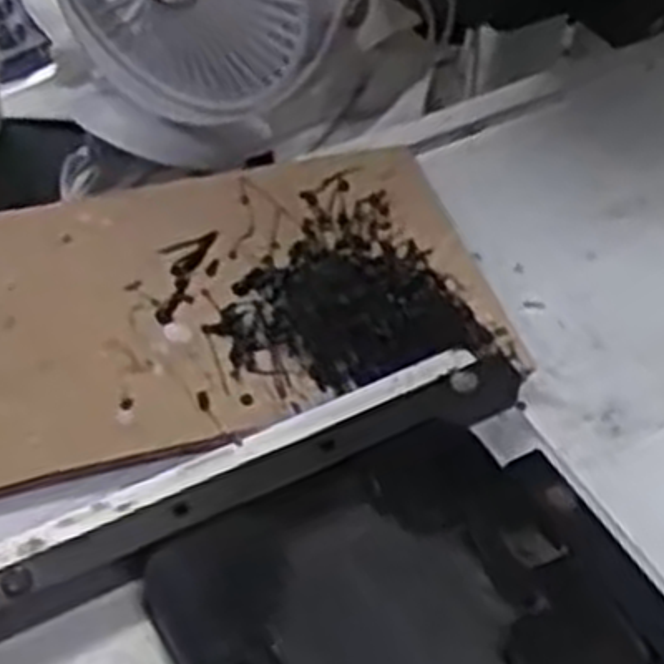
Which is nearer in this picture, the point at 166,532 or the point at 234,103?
the point at 166,532

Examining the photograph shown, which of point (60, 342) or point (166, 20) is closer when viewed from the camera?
point (60, 342)

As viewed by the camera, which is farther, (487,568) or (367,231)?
(367,231)

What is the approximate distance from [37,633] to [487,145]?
259mm

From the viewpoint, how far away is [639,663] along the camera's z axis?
29.1 cm

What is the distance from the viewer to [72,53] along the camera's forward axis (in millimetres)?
721

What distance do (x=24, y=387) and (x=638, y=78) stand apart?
0.270m

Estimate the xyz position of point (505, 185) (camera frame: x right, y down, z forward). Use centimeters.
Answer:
(6.1, -5.2, 46.7)

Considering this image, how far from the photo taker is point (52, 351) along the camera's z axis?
0.409 meters

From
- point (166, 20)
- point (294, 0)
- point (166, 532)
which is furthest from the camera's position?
point (166, 20)

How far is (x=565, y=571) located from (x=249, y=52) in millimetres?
363

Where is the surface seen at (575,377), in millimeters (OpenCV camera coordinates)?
(75, 14, 415)

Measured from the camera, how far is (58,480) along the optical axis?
1.233 feet

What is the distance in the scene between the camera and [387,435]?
1.088 feet

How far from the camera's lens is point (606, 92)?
509 millimetres

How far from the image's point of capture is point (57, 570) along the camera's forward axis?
0.303 meters

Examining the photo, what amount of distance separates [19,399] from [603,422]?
0.580 feet

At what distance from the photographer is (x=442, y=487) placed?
0.324 meters

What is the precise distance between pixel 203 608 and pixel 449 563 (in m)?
0.058

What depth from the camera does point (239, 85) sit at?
61.1 cm

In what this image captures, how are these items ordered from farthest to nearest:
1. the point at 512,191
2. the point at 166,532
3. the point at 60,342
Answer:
1. the point at 512,191
2. the point at 60,342
3. the point at 166,532

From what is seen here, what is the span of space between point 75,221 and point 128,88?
243mm

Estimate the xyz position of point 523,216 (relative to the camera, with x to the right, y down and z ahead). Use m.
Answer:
(0.066, -0.040, 0.454)
